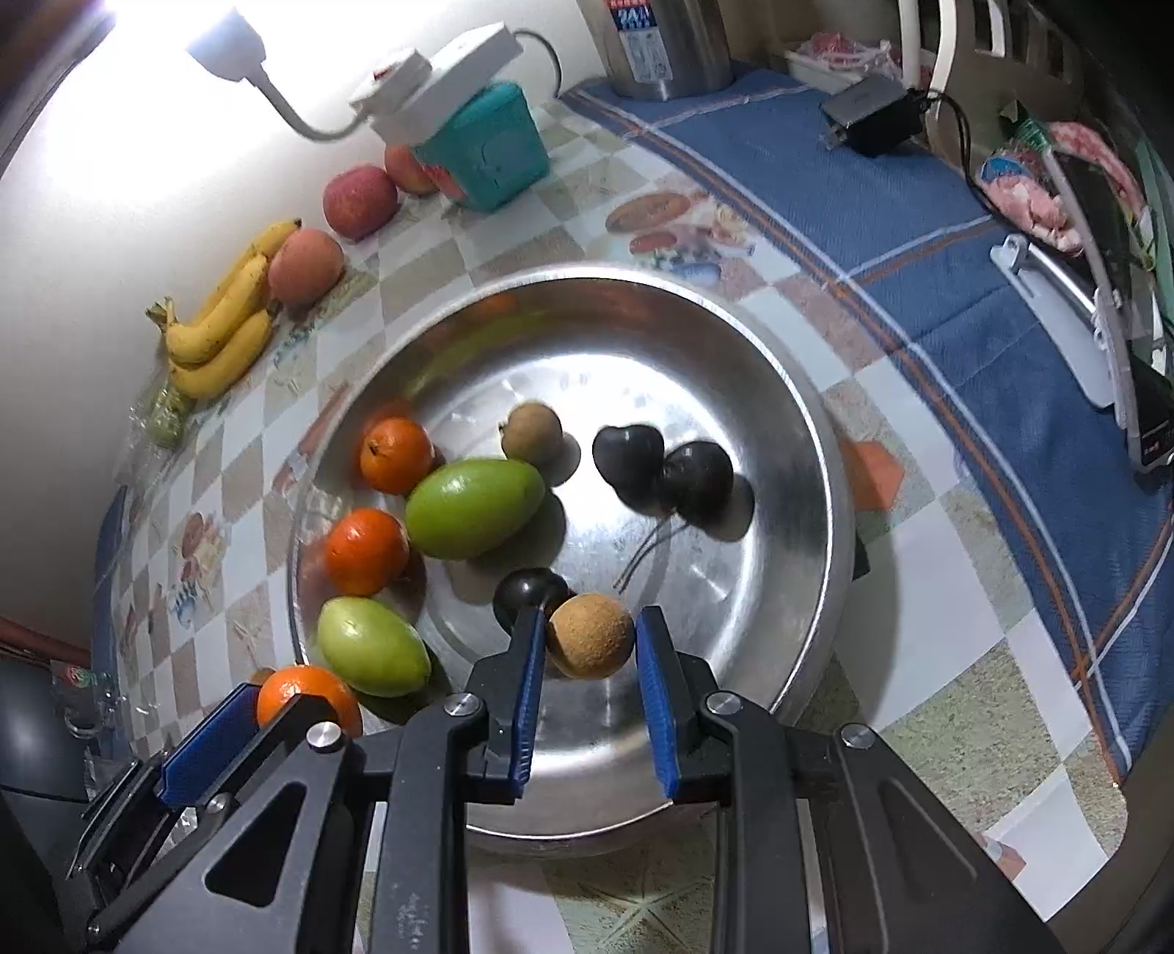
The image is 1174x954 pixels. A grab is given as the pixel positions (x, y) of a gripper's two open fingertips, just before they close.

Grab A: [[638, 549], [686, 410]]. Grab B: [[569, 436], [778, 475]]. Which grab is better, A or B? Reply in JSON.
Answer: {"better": "A", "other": "blocked"}

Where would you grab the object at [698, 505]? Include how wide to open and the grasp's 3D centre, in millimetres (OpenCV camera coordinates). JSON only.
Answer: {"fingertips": [[643, 531], [682, 421]], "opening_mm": 46, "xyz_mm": [29, -11, 165]}

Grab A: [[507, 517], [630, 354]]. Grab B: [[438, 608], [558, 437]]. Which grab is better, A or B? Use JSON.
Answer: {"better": "B", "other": "finger_hits_object"}

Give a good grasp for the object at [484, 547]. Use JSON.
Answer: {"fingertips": [[477, 455], [506, 583]]}

